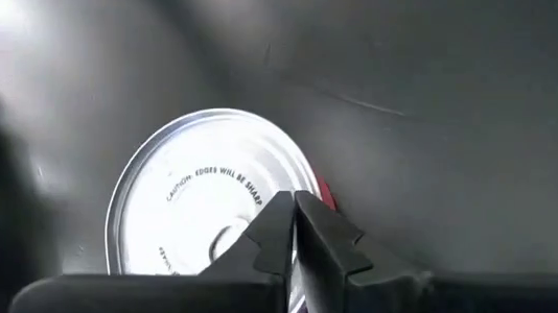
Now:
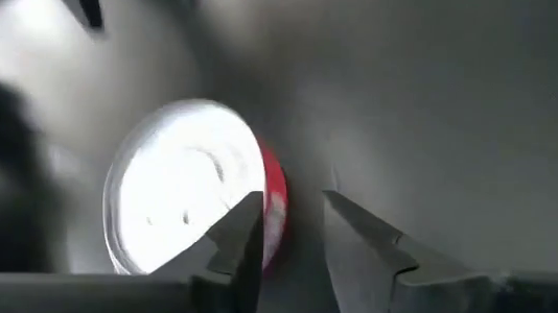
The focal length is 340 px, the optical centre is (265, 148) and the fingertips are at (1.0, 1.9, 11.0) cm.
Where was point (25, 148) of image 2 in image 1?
[4, 160]
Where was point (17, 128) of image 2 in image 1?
out of view
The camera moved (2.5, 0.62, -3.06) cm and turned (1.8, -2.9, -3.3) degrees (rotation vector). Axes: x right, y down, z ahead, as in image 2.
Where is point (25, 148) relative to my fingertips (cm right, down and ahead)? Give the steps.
Match in image 1: (4, 160)
Lens distortion: small
Corrected for the turn = (4, 160) rotated by (-1.8, 2.9, 3.3) degrees = (30, 156)
Shift in y = 156 - 148 = 8 px, too small to triangulate
Depth ≈ 25.8 cm
Right of the camera ≈ -18.5 cm
Down from the camera ≈ 0.0 cm
From the fingertips = (right, down, depth) - fingertips = (-18.5, 0.0, 25.8) - (1.0, 1.9, 11.0) = (-19.5, -1.9, 14.8) cm
Would closing now pinch that exact spot? no
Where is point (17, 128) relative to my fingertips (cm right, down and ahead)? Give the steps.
Match in image 1: out of view, so can't triangulate
Depth ≈ 27.0 cm
Right of the camera ≈ -20.0 cm
Down from the camera ≈ -1.6 cm
From the fingertips = (right, down, depth) - fingertips = (-20.0, -1.6, 27.0) - (1.0, 1.9, 11.0) = (-21.0, -3.5, 16.0) cm
Would closing now pinch that exact spot? no
